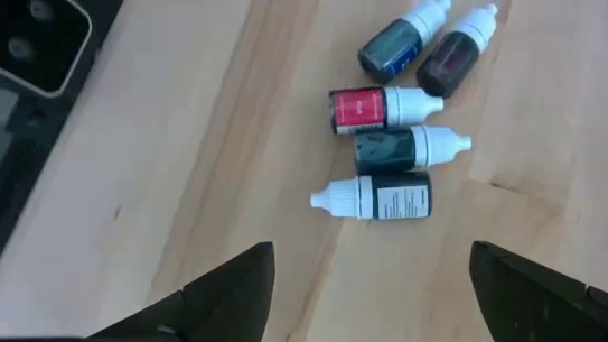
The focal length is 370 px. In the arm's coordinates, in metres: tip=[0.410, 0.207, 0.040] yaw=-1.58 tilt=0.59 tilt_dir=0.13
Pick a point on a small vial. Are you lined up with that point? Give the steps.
Small vial: pixel (391, 196)
Where the gripper would land: (381, 267)
Offset right in the image ≈ 0.004 m
Offset up in the image ≈ 0.027 m
Image right, in the arm's axes = (cos(yaw), sin(yaw)) = (cos(-1.58), sin(-1.58)) = (-0.009, -1.000)
Image up, in the arm's axes = (-sin(yaw), cos(yaw)) = (1.000, -0.009)
Move = offset right × image right + offset up × image up = 0.004 × (-0.009, -1.000) + 0.027 × (1.000, -0.009) = (0.027, -0.004) m
Goal = tip + move = (0.410, 0.207) + (0.027, -0.004) = (0.437, 0.203) m
Distance to move = √(0.027² + (-0.004)²) = 0.027 m
Lined up (within 0.02 m)? 0.027 ≥ 0.02, so no
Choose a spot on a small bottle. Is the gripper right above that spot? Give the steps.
Small bottle: pixel (451, 61)
Where the gripper would land: (381, 267)
Offset right in the image ≈ 0.031 m
Offset up in the image ≈ 0.085 m
Image right, in the arm's axes = (cos(yaw), sin(yaw)) = (cos(-1.58), sin(-1.58)) = (-0.009, -1.000)
Image up, in the arm's axes = (-sin(yaw), cos(yaw)) = (1.000, -0.009)
Move = offset right × image right + offset up × image up = 0.031 × (-0.009, -1.000) + 0.085 × (1.000, -0.009) = (0.085, -0.032) m
Goal = tip + move = (0.410, 0.207) + (0.085, -0.032) = (0.495, 0.175) m
Distance to move = √(0.085² + (-0.032)²) = 0.091 m
Lined up (within 0.02 m)? 0.091 ≥ 0.02, so no
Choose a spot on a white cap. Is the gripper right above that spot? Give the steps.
White cap: pixel (441, 144)
Where the gripper would land: (381, 267)
Offset right in the image ≈ 0.026 m
Offset up in the image ≈ 0.049 m
Image right, in the arm's axes = (cos(yaw), sin(yaw)) = (cos(-1.58), sin(-1.58)) = (-0.009, -1.000)
Image up, in the arm's axes = (-sin(yaw), cos(yaw)) = (1.000, -0.009)
Move = offset right × image right + offset up × image up = 0.026 × (-0.009, -1.000) + 0.049 × (1.000, -0.009) = (0.049, -0.026) m
Goal = tip + move = (0.410, 0.207) + (0.049, -0.026) = (0.459, 0.181) m
Distance to move = √(0.049² + (-0.026)²) = 0.055 m
Lined up (within 0.02 m)? 0.055 ≥ 0.02, so no
